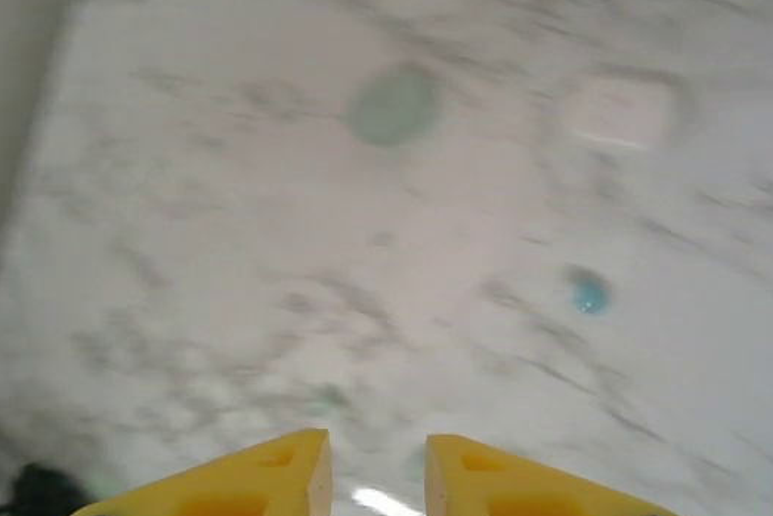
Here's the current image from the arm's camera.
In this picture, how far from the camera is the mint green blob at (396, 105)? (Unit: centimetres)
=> 41.6 centimetres
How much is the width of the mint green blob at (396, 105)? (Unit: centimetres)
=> 7.0 centimetres
